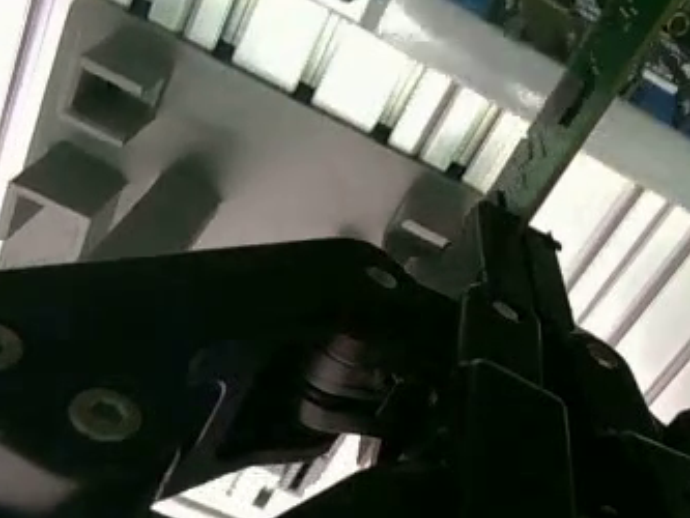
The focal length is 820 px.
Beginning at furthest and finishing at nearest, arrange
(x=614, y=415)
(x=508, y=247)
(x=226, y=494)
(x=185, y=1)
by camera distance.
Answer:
(x=226, y=494) → (x=185, y=1) → (x=508, y=247) → (x=614, y=415)

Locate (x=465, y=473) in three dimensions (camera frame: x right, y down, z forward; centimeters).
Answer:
(1.2, 2.2, 8.1)

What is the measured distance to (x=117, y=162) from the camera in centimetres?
41.1

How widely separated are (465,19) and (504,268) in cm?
7.7

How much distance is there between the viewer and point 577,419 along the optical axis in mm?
112

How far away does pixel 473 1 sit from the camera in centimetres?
21.7

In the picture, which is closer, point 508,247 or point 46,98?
point 508,247

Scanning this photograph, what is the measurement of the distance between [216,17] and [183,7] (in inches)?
0.58

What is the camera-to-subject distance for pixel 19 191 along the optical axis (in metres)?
0.380

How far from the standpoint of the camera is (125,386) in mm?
81

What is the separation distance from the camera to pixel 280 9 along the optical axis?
0.370 m

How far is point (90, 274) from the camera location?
9.4 cm

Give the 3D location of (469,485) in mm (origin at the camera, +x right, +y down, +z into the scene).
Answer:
(12, 22, 79)

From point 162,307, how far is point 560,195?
0.323 meters

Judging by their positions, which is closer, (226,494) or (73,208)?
(73,208)

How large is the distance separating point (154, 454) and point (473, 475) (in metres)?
0.030

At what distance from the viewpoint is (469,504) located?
7.6 cm

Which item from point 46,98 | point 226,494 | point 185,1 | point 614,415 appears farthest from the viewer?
point 226,494

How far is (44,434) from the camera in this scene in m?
0.073

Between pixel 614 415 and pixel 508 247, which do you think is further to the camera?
pixel 508 247

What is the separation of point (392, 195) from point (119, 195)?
13.0 centimetres

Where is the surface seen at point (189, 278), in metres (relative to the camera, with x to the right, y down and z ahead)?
(-0.018, 0.002, 0.100)
